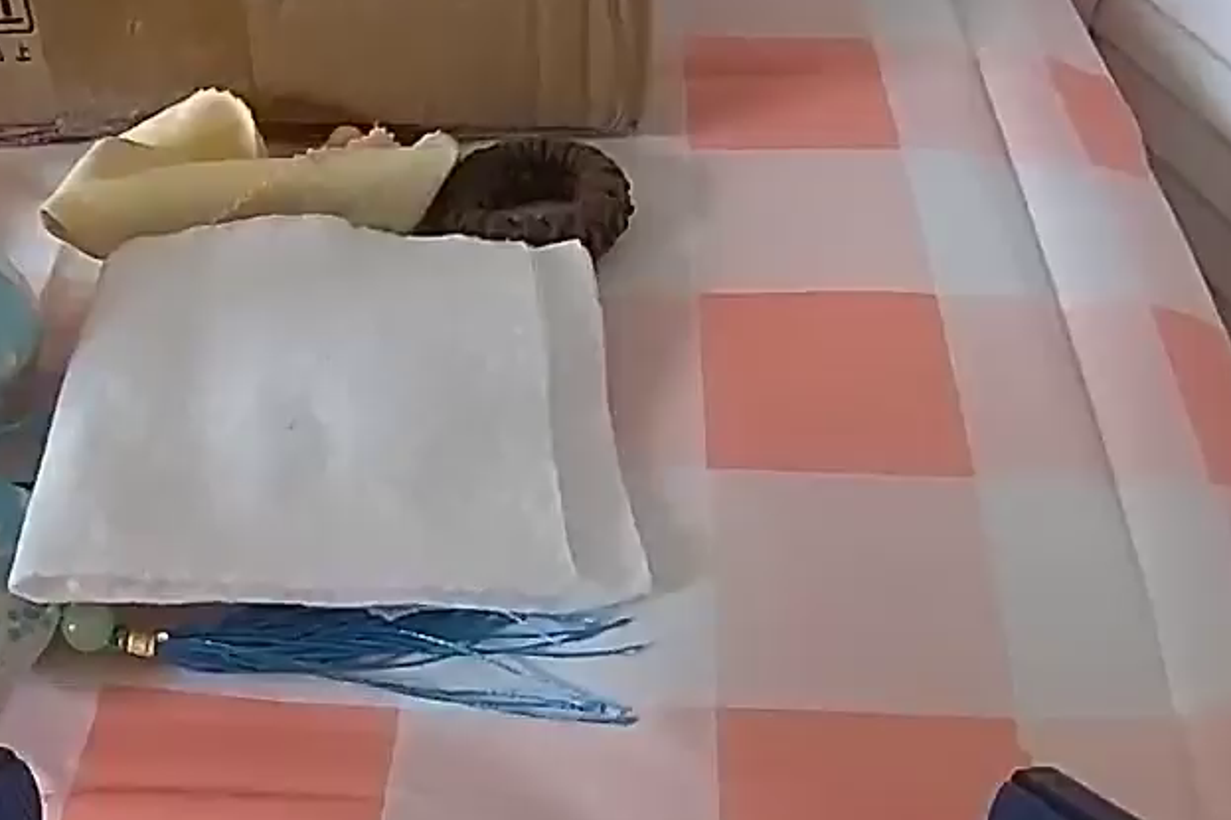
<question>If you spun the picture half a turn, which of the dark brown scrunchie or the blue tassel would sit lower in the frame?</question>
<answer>the dark brown scrunchie</answer>
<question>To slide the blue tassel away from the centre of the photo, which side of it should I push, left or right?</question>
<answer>right</answer>
